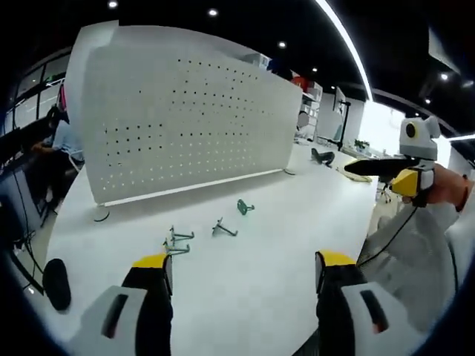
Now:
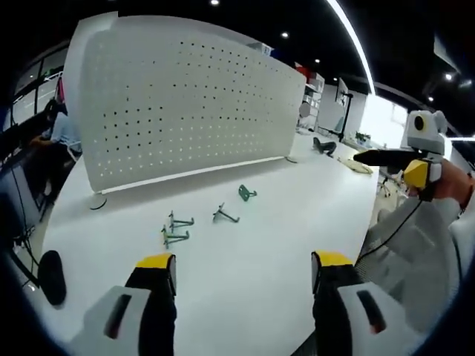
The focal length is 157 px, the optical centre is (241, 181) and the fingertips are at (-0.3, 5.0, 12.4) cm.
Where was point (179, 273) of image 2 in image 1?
[176, 277]
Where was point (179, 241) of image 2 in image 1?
[180, 254]
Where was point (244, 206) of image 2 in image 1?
[242, 220]
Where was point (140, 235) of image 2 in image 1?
[143, 247]
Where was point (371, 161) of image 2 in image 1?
[364, 171]
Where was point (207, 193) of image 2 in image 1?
[206, 208]
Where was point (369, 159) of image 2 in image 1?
[363, 168]
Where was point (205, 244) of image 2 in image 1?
[205, 257]
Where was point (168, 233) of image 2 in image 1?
[170, 247]
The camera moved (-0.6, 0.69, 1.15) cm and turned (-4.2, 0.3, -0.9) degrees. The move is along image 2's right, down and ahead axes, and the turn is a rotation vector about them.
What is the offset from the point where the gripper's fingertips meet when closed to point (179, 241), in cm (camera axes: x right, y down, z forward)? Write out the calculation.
Same point in image 1: (180, 254)
Lens distortion: too large to triangulate
Depth by eye ~ 22.1 cm
Right of the camera ~ -9.8 cm
Down from the camera ~ 9.4 cm
From the fingertips = (right, down, depth) - fingertips = (-9.8, 9.4, 22.1) - (-0.3, 5.0, 12.4) = (-9.5, 4.4, 9.7) cm
Between the fingers? no
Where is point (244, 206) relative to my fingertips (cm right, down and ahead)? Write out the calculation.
Same point in image 1: (242, 220)
Lens distortion: small
With the camera's turn undone = (242, 220) rotated by (4.2, -0.3, 0.9) degrees = (241, 208)
Shift in x = 241 - 244 = -3 px, too small to triangulate
Depth by eye ~ 32.7 cm
Right of the camera = (x - centre x) * depth / focal length = (244 - 241) * 32.7 / 157 = 0.6 cm
Down from the camera = (y - centre y) * depth / focal length = (206 - 181) * 32.7 / 157 = 5.2 cm
From the fingertips = (right, down, depth) - fingertips = (0.6, 5.2, 32.7) - (-0.3, 5.0, 12.4) = (0.9, 0.2, 20.3) cm
Between the fingers? no
